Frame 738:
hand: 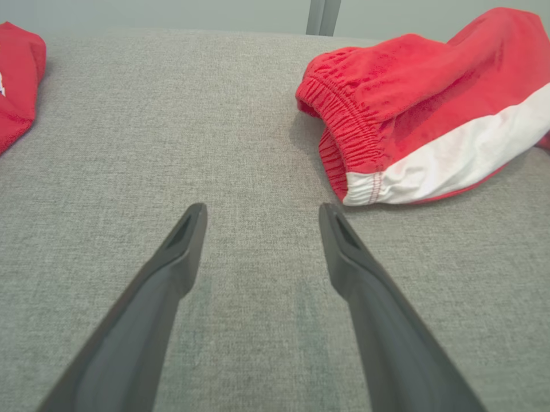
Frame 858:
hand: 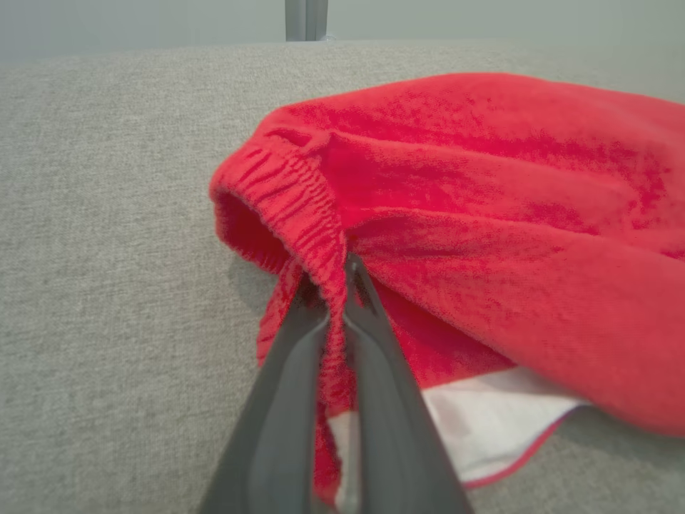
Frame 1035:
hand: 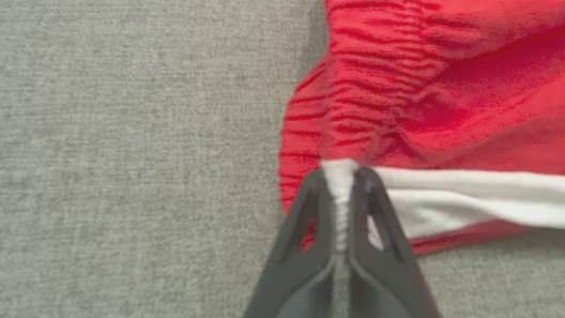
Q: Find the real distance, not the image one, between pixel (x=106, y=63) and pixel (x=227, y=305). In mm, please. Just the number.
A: 79
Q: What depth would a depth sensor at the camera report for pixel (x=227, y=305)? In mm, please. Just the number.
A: 111
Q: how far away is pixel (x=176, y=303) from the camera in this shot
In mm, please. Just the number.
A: 111
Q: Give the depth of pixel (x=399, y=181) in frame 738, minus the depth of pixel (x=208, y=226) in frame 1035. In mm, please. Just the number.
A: 32
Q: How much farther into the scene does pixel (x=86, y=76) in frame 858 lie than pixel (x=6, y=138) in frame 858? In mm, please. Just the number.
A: 46
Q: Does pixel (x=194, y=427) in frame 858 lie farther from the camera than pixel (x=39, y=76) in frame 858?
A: No.
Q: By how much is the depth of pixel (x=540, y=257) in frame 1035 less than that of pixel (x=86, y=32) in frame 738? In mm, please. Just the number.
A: 179
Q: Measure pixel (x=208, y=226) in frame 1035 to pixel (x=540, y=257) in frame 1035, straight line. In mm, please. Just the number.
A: 78
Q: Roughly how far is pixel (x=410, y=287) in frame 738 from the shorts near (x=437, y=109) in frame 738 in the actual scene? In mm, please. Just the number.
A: 108
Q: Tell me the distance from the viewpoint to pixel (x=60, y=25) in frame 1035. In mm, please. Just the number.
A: 160
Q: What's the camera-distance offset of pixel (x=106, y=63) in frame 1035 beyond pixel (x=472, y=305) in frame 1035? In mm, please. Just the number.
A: 39
